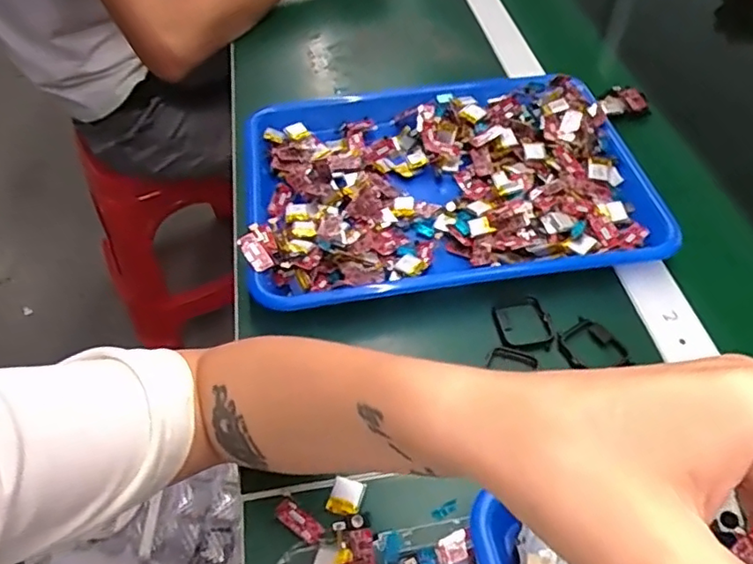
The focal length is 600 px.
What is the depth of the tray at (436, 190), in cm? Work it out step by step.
Edges: (246, 276), (673, 215)
Real size ≈ 36.6 cm
Size in the image = √((673 − 246)² + (276 − 215)²) = 431 px
Distance = focal length × real size ÷ size in the image = 600 × 36.6 ÷ 431 = 51.0 cm
